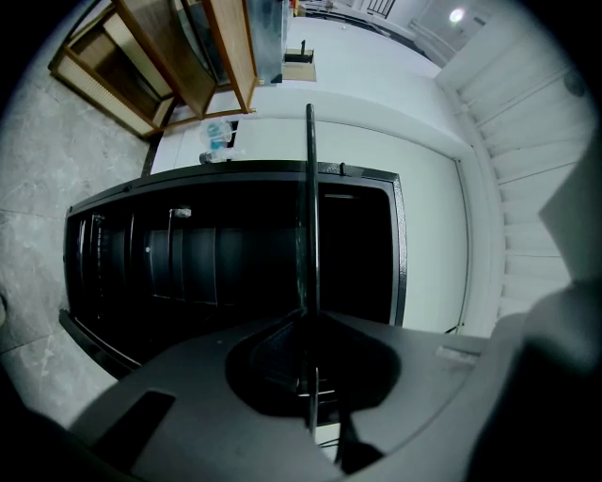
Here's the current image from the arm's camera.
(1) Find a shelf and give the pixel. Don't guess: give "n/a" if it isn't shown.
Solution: x=254, y=245
